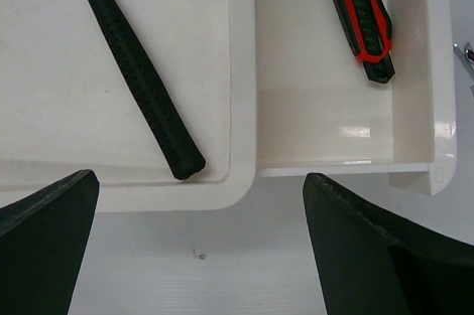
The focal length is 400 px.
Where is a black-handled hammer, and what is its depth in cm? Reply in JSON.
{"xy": [137, 79], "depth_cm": 23.2}
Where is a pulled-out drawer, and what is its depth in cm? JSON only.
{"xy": [435, 38], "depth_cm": 24.1}
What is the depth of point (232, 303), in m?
0.466
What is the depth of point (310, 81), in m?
0.310
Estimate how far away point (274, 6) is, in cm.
31.6
